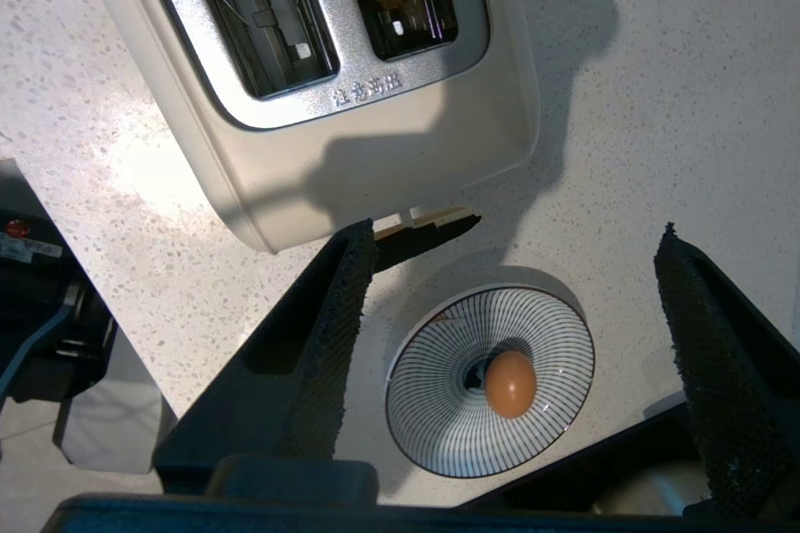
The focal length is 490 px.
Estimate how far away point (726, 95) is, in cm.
40.2
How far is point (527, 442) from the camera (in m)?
0.435
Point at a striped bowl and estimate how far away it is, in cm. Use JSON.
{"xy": [467, 443], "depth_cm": 41.6}
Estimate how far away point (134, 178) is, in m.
0.281
